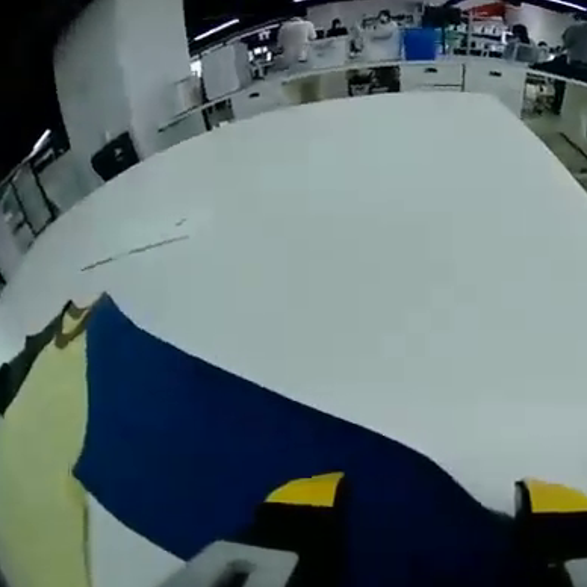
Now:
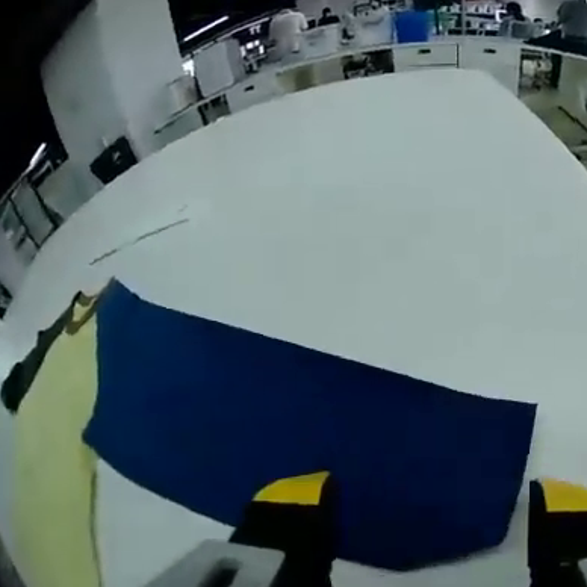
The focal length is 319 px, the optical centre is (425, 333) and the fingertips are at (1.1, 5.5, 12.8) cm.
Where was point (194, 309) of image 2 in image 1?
[189, 341]
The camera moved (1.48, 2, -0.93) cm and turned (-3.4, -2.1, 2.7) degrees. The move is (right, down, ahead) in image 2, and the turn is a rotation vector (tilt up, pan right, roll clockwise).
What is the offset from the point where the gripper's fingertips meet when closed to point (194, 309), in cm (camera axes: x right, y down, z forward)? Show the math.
In image 1: (189, 341)
Lens distortion: too large to triangulate
Depth ≈ 20.3 cm
Right of the camera ≈ -18.3 cm
Down from the camera ≈ -1.9 cm
From the fingertips = (right, down, depth) - fingertips = (-18.3, -1.9, 20.3) - (1.1, 5.5, 12.8) = (-19.4, -7.4, 7.5) cm
Between the fingers? no
